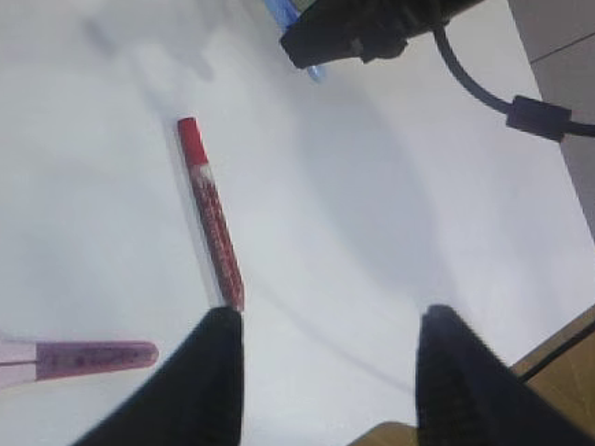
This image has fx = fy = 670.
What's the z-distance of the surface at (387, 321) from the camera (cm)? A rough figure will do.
About 53 cm.
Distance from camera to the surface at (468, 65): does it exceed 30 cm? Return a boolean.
True
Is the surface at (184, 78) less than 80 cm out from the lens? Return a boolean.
True
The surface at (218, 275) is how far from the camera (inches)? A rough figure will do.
About 17 in.
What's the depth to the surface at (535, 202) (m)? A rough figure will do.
About 0.73 m.
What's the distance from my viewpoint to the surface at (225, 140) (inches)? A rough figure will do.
About 18 in.
